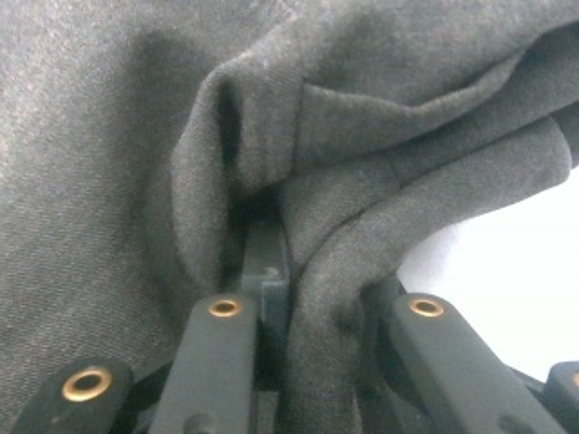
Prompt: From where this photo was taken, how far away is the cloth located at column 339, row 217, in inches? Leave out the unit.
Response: 3.4

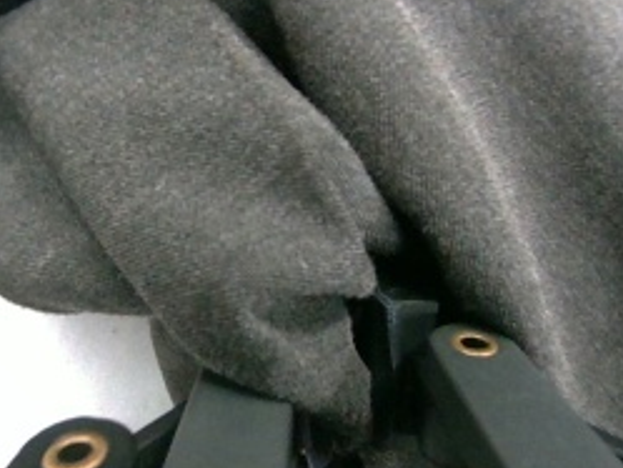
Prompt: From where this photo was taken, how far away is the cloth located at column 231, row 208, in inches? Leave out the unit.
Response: 2.8

